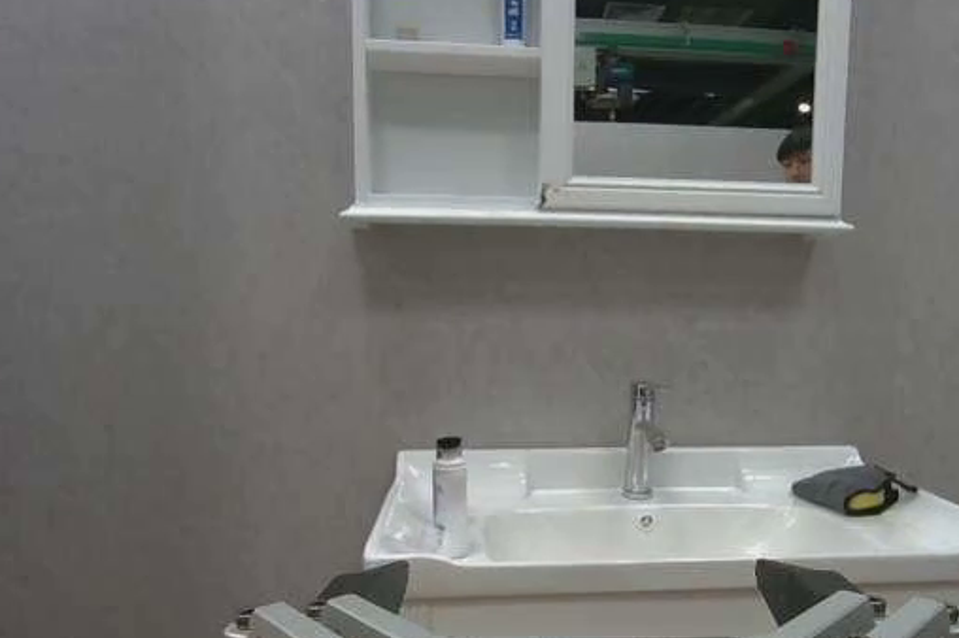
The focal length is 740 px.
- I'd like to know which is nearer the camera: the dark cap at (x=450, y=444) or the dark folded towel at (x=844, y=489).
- The dark cap
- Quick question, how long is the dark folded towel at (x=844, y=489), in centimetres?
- 16.8 centimetres
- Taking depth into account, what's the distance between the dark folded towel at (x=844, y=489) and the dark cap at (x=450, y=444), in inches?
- 24.1 inches
